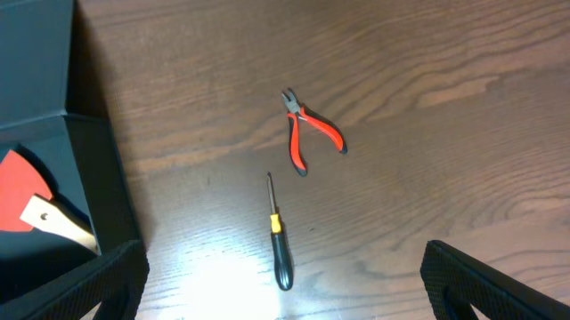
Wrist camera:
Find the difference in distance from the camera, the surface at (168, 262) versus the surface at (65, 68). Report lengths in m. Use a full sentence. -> The depth of the surface at (168, 262) exceeds that of the surface at (65, 68) by 0.060 m.
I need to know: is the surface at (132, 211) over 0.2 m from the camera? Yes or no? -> yes
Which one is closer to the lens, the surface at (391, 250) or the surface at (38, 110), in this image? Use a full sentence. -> For the surface at (391, 250) versus the surface at (38, 110), closer to the camera is the surface at (38, 110).
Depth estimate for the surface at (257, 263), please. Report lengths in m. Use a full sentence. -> The camera sees the surface at (257, 263) at a depth of 0.382 m.
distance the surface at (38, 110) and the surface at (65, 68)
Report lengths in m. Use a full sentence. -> Measured point to point, the surface at (38, 110) and the surface at (65, 68) are 0.056 m apart.
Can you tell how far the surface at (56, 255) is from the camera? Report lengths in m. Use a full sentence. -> The surface at (56, 255) has a depth from the camera of 0.366 m.
